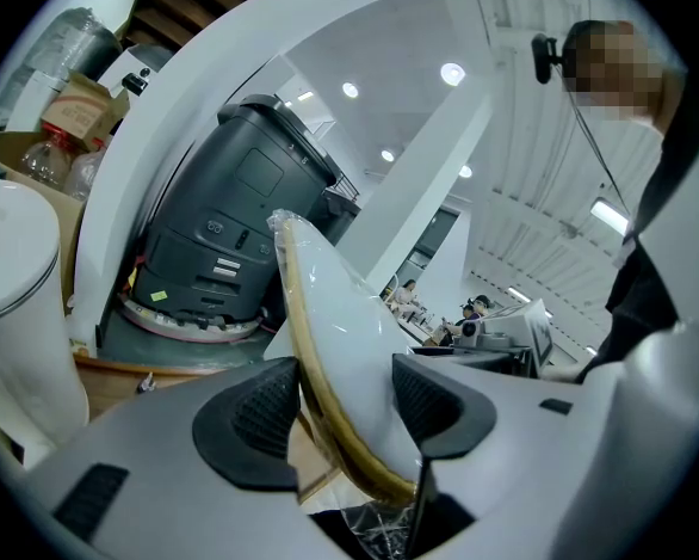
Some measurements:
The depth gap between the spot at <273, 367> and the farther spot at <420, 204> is 62.0 centimetres.
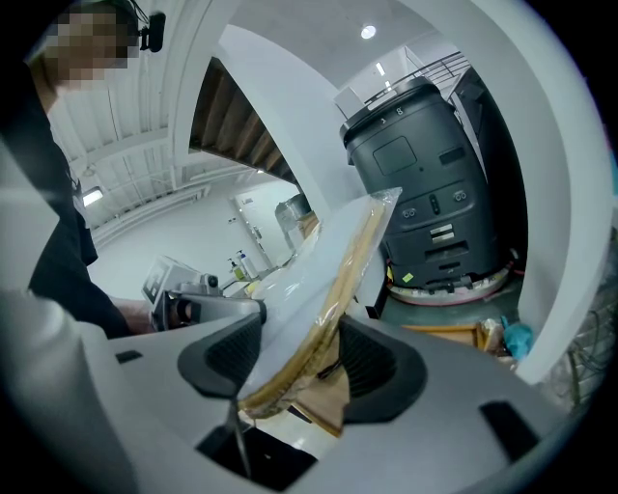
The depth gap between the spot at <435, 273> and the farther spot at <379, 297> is 26.4 centimetres.
